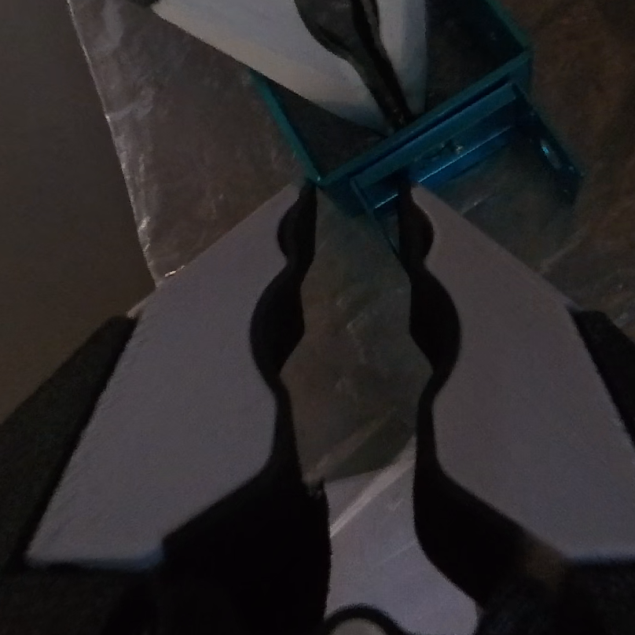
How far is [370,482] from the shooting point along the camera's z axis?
0.152 meters

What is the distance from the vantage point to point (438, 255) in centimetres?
10.6

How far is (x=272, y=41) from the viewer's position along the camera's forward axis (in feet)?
0.413

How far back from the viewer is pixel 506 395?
0.081 metres

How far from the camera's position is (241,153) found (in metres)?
0.174

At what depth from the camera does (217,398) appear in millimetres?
83
